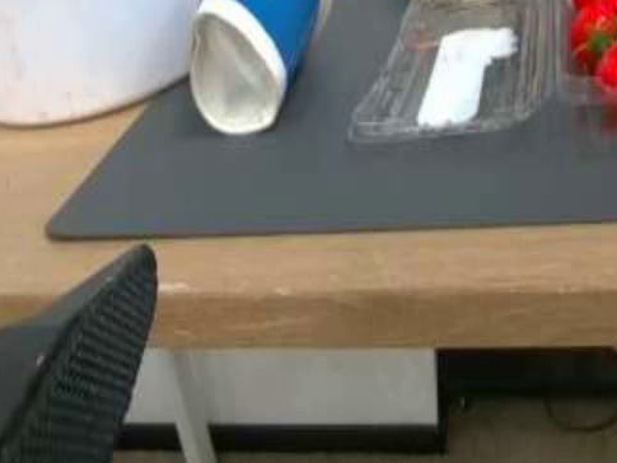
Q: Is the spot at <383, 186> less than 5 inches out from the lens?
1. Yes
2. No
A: 2
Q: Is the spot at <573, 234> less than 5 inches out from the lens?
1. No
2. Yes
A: 1
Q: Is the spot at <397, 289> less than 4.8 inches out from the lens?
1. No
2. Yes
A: 1
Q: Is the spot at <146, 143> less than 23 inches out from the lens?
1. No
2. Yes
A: 2
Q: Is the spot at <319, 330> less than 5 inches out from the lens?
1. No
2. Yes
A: 1
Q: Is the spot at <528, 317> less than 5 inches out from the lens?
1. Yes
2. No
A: 2
